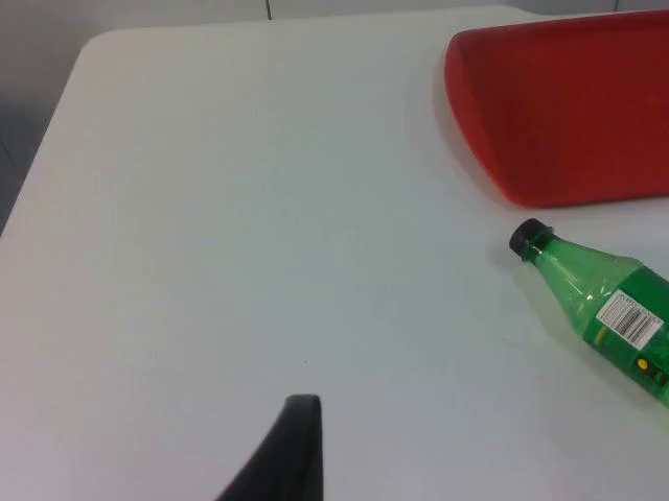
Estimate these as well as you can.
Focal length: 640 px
The scene depth at point (315, 25) is seventy-two centimetres.
With point (431, 478) set to zero depth, point (263, 134) sits at twenty-one centimetres.
Measured from the camera, point (205, 29) is seventy-three centimetres away.
The estimated depth of point (593, 390) from the camera is forty-three centimetres.
